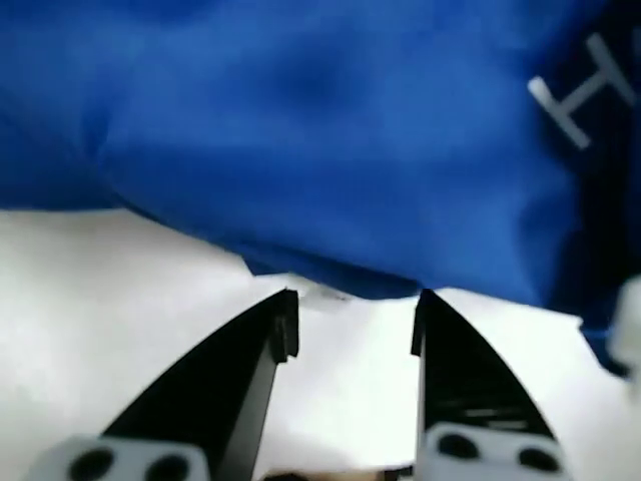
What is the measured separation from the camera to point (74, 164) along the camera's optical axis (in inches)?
4.71

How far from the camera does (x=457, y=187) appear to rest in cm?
11.9

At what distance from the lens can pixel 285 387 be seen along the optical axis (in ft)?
0.526

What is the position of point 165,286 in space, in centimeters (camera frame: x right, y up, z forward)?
(-4.4, -1.6, 13.9)

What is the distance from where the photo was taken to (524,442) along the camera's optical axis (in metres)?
0.077

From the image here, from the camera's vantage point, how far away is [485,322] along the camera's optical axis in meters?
0.146

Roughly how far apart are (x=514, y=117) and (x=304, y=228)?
6.0cm

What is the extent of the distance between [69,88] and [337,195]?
0.233 ft

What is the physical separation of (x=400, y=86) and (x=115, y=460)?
98 millimetres

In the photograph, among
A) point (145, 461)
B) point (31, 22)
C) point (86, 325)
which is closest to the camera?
point (145, 461)

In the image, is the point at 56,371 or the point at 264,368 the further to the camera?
the point at 56,371

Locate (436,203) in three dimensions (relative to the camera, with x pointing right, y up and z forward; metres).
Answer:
(0.033, 0.008, 0.121)

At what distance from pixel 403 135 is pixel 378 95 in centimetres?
1.2

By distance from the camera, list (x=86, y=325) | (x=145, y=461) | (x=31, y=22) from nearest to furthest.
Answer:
1. (x=145, y=461)
2. (x=31, y=22)
3. (x=86, y=325)

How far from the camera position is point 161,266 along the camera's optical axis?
5.32 inches

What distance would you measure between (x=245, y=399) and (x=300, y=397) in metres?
0.077

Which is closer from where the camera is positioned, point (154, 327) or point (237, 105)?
point (237, 105)

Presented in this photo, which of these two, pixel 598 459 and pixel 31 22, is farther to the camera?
pixel 598 459

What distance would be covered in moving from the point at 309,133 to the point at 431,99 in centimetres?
3.1

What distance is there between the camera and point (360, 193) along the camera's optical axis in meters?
0.121

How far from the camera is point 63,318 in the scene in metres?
0.145

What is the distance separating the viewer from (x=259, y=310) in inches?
4.79

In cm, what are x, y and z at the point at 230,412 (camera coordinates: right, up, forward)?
(-1.5, -3.4, 8.7)
